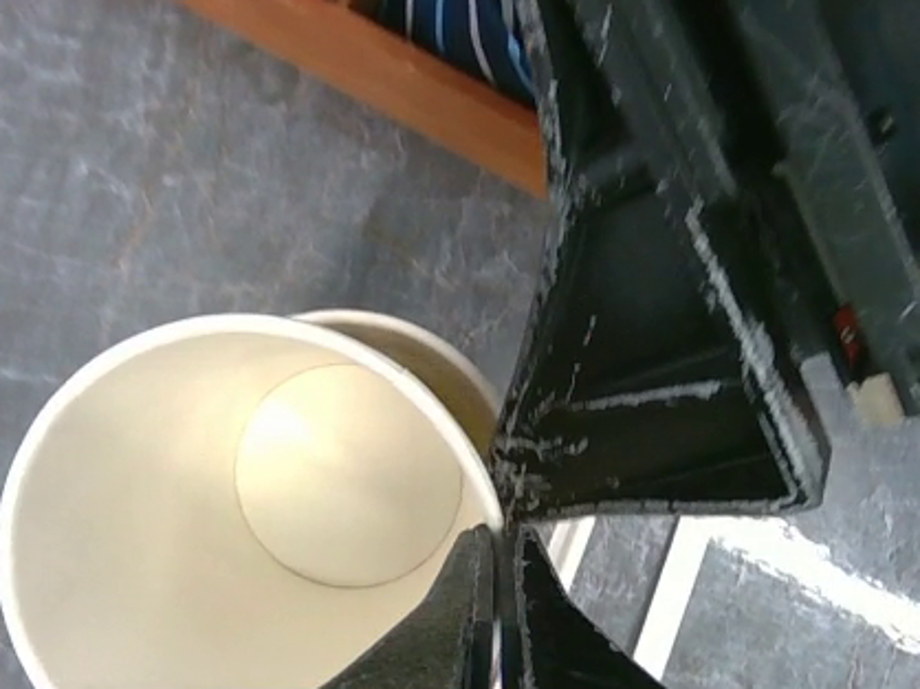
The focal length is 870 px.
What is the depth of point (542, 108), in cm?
13.1
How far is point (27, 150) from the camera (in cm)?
31.3
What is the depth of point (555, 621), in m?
0.101
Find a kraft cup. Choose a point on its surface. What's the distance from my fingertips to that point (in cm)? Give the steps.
Where the fingertips would meet: pixel (500, 547), depth: about 14.9 cm
Kraft cup: pixel (241, 491), depth: about 20.1 cm
Forward = object depth - fingertip depth = 20.1 - 14.9 = 5.2 cm
Right of the fingertips: about -6.1 cm
Down from the fingertips: about -0.6 cm
Straight-line distance = sqrt(forward^2 + right^2 + down^2) = sqrt(5.2^2 + (-6.1)^2 + (-0.6)^2) = 8.0 cm
